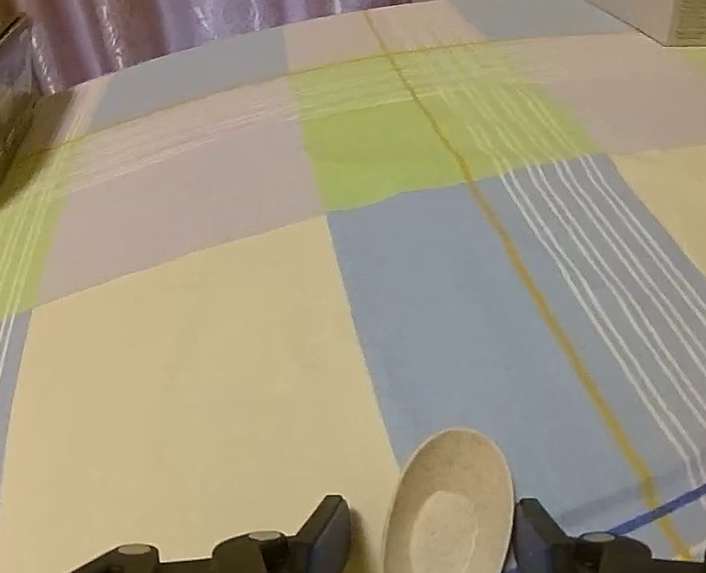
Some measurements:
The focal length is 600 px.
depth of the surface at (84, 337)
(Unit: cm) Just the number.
25.8

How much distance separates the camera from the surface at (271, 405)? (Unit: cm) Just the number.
21.5

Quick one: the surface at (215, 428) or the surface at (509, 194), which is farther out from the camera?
surface at (509, 194)

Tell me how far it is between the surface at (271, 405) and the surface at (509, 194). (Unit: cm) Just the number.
15.3

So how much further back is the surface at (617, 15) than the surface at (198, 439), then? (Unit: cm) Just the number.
22.8

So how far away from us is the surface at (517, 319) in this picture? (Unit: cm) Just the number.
22.7

